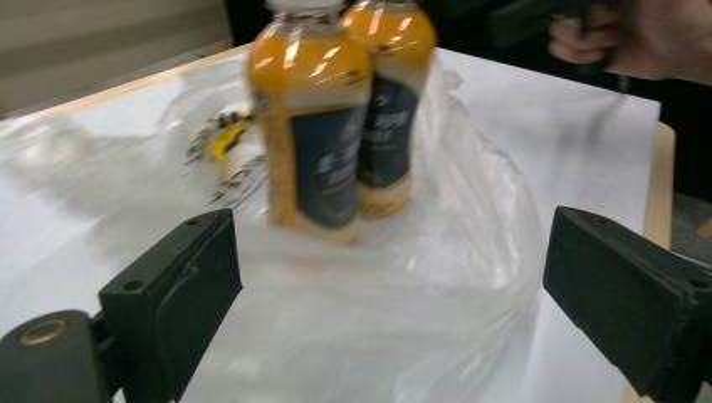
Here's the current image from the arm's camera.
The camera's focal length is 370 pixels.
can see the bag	True
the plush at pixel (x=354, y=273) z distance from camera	Not visible
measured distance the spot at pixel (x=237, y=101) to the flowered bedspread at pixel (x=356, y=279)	Not in this picture
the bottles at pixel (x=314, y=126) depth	6.7 inches
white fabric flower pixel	Not visible
